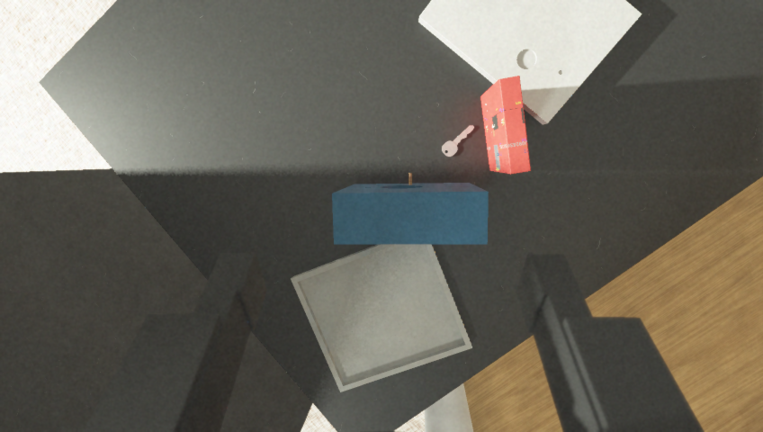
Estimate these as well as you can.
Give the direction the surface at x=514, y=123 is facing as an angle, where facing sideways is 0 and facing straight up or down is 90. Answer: About 90°
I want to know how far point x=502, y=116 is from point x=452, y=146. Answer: About 5 inches
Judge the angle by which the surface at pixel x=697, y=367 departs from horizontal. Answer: About 90°
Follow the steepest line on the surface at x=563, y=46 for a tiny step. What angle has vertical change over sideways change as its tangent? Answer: About 0°
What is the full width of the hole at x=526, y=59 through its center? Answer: About 1 inch
